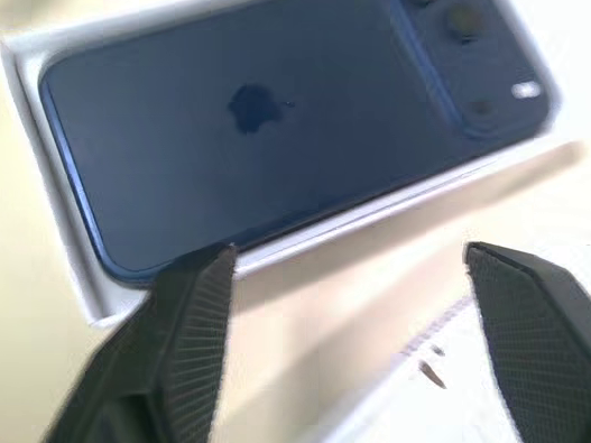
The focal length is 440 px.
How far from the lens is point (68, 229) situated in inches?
5.01

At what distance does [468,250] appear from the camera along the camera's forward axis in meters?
0.101

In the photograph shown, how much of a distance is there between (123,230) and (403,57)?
0.355ft

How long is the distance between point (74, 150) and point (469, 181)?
12.6cm

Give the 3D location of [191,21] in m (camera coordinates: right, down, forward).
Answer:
(-0.034, -0.066, 0.147)

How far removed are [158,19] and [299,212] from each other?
7.9cm

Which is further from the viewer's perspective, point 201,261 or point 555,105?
point 555,105

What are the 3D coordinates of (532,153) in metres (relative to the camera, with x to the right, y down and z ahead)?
(0.086, -0.025, 0.156)

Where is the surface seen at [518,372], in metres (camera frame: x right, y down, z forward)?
(0.040, 0.027, 0.077)

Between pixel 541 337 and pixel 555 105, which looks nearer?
pixel 541 337

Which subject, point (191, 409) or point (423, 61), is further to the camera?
point (423, 61)

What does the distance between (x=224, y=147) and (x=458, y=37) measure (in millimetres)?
94

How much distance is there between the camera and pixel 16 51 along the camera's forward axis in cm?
14.2

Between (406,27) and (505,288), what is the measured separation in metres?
0.111

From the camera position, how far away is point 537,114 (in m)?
0.156

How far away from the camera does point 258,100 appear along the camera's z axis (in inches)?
5.57

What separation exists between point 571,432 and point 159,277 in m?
0.070

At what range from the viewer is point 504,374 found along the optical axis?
3.24 inches

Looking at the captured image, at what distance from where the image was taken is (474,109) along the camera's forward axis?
0.154 meters

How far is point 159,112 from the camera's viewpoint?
13.6 cm

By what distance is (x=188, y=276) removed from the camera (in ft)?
0.255
